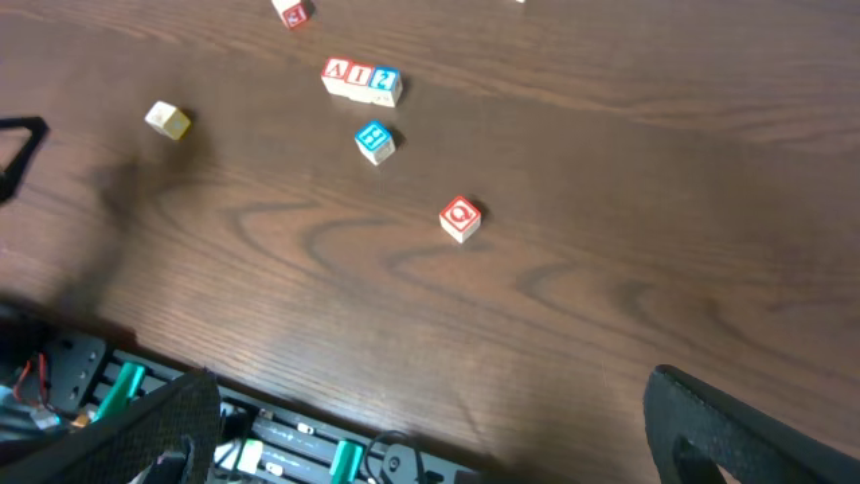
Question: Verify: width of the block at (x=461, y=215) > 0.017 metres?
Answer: yes

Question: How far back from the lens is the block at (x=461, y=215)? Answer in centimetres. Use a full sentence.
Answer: The depth of the block at (x=461, y=215) is 43.3 centimetres.

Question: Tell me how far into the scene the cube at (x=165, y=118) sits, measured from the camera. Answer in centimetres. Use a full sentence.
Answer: Relative to the camera, the cube at (x=165, y=118) sits at a depth of 51.6 centimetres.

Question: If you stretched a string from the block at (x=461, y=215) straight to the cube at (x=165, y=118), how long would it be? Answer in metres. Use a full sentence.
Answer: A straight line from the block at (x=461, y=215) to the cube at (x=165, y=118) would be 0.375 metres long.

